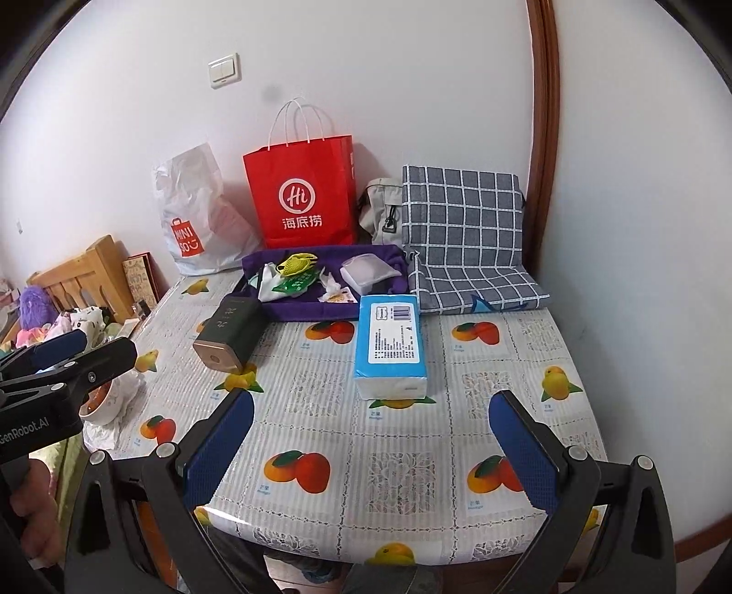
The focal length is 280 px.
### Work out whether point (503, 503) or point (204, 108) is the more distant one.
The more distant is point (204, 108).

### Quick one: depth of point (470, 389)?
It's roughly 36.8cm from the lens.

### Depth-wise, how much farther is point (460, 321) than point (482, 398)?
Something like 11.8cm.

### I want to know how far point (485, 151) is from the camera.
Roughly 60.1cm.

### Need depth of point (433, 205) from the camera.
It's about 53.1cm away.

